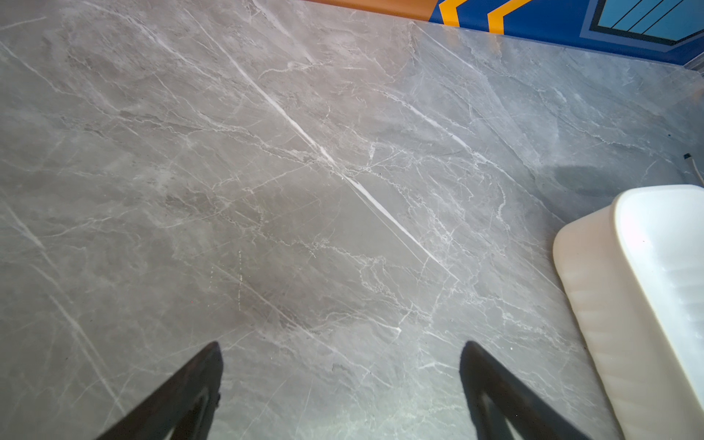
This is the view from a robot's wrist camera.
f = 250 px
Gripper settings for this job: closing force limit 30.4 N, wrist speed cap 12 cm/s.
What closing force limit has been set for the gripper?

30.4 N

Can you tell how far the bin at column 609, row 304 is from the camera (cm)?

19.6

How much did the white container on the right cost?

I can't tell its price from the photo.

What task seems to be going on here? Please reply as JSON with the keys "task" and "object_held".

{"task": "unclear; the open gripper is over a mostly empty surface", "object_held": null}

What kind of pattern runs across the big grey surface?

White marble-like veins

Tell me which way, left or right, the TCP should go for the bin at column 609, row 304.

right

